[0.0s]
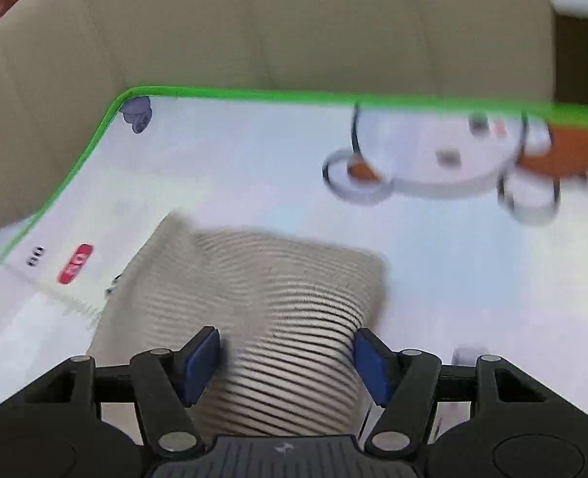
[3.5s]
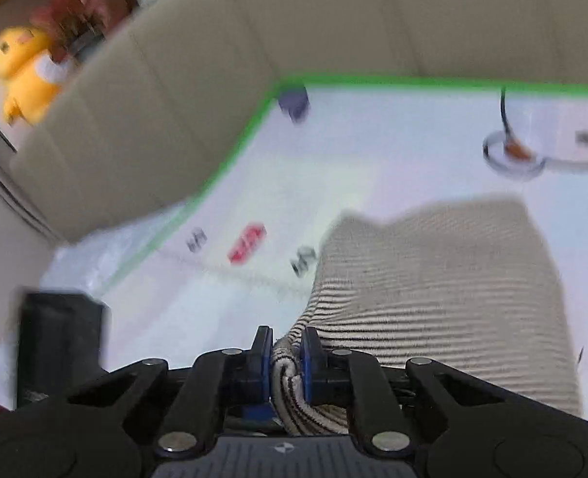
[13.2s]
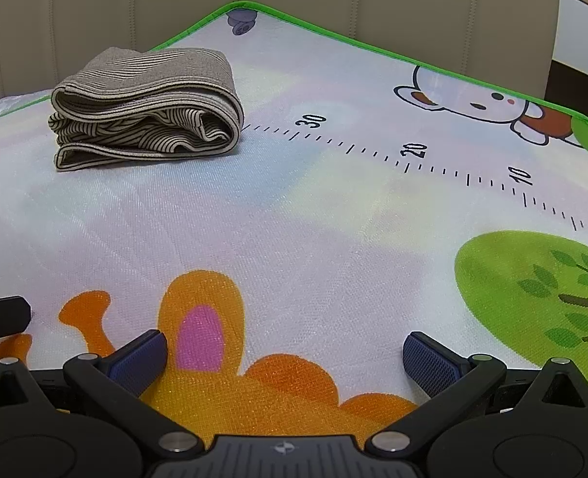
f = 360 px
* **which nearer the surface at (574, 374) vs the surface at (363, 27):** surface at (574, 374)
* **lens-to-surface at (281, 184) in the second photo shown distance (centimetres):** 46.5
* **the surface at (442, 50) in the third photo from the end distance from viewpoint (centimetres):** 32.6
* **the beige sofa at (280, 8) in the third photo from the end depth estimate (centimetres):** 32.3
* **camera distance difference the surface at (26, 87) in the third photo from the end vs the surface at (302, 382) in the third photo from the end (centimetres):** 26.0
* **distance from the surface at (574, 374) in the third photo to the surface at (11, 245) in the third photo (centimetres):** 25.9
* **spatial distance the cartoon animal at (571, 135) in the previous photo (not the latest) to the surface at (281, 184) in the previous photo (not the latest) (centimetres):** 34.5
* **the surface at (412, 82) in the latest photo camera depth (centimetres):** 44.7
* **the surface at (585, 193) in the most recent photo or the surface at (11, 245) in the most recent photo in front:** surface at (11, 245) in the most recent photo
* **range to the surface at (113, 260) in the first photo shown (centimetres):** 34.2
